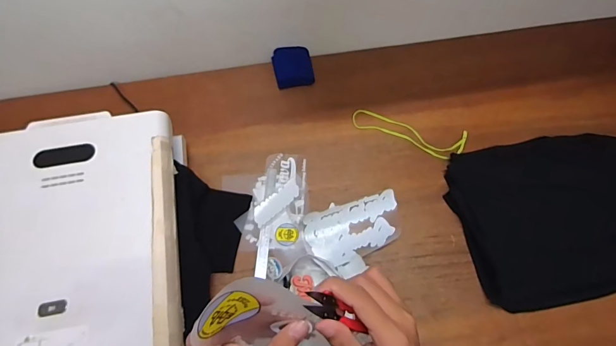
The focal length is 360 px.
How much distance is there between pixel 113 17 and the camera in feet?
3.123

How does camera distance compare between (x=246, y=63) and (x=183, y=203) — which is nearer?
(x=183, y=203)

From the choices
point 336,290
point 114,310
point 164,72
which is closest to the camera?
point 336,290

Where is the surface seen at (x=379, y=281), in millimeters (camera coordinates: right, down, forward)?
(63, 96, 316)

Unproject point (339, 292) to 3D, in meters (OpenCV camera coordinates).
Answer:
(0.026, 0.098, 0.295)

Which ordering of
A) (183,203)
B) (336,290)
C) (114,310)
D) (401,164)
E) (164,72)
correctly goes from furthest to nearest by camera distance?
(164,72) → (401,164) → (183,203) → (114,310) → (336,290)

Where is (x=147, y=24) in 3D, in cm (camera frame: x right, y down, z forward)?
(-44.4, -40.9, 98.6)

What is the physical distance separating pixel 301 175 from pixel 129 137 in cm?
40.7

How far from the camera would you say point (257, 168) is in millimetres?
938

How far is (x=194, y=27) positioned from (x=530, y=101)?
988 millimetres

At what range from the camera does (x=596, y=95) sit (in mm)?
1044

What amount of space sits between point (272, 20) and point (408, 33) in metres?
0.414

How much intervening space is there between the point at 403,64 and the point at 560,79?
46.8cm

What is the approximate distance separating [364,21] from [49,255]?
0.980 metres

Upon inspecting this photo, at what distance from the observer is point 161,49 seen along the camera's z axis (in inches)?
40.84

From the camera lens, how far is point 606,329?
31.43 inches

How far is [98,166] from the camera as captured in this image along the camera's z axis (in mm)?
733

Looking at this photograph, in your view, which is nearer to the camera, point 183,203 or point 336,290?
point 336,290

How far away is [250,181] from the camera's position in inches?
36.01

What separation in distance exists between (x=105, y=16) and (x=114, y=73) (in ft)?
0.524

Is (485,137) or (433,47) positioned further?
(433,47)

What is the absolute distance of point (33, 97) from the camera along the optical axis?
1.000 meters

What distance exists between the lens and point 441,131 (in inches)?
38.39
